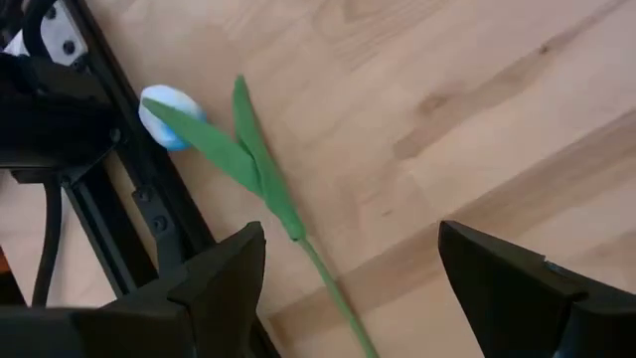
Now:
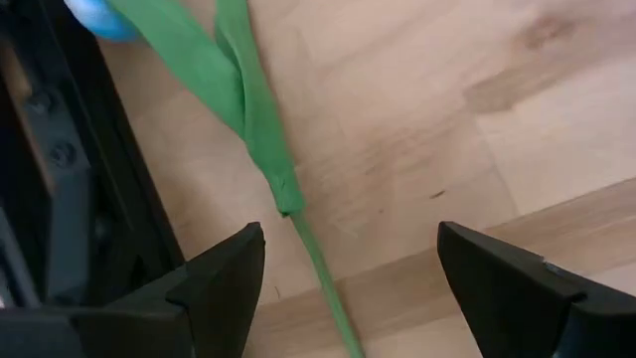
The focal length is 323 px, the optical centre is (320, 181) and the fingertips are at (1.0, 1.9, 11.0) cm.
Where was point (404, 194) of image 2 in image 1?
[367, 215]
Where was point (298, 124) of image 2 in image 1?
[296, 183]
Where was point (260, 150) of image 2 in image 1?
[273, 202]
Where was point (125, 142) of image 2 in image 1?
[192, 209]
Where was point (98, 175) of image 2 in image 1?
[182, 233]
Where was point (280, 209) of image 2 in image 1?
[291, 237]
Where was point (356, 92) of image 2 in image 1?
[328, 157]
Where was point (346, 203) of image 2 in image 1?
[332, 227]
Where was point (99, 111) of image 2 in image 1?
[175, 193]
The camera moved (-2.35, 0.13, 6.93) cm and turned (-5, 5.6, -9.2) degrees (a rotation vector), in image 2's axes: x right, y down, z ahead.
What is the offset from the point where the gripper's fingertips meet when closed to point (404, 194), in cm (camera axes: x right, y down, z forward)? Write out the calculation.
Match in image 1: (367, 215)
Lens distortion: small
With the camera's turn undone = (367, 215) rotated by (5, -5.6, 9.2) degrees = (331, 191)
Parallax in x = 331 − 404 = -73 px
Pixels from centre = 331 − 320 = 11 px
Depth = (focal length × move right − pixels from centre × move ahead) / parallax = (323 × (-2.35) − 11 × 6.93) / (-73) = (-759.05 − 76.23) / (-73) = -835.28 / (-73) = 11.4 cm
Right of the camera = (x − centre x) × depth / focal length = (404 − 320) × 11.4 / 323 = 3.0 cm
Down from the camera = (y − centre y) × depth / focal length = (194 − 181) × 11.4 / 323 = 0.5 cm
From the fingertips = (right, down, depth) − fingertips = (3.0, 0.5, 11.4) − (1.0, 1.9, 11.0) = (2.0, -1.4, 0.4) cm
Would the fingertips close on that exact spot? maybe
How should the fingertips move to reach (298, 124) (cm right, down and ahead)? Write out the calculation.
Match in image 1: (296, 183)
Lens distortion: small
With the camera's turn undone = (296, 183) rotated by (5, -5.6, 9.2) degrees = (266, 148)
Parallax in x = 266 − 298 = -32 px
Pixels from centre = 266 − 320 = -54 px
Depth = (focal length × move right − pixels from centre × move ahead) / parallax = (323 × (-2.35) − (-54) × 6.93) / (-32) = (-759.05 − (-374.22)) / (-32) = -384.83 / (-32) = 12.0 cm
Right of the camera = (x − centre x) × depth / focal length = (298 − 320) × 12.0 / 323 = -0.8 cm
Down from the camera = (y − centre y) × depth / focal length = (124 − 181) × 12.0 / 323 = -2.1 cm
From the fingertips = (right, down, depth) − fingertips = (-0.8, -2.1, 12.0) − (1.0, 1.9, 11.0) = (-1.8, -4.0, 1.0) cm
Would the fingertips close on that exact spot? no
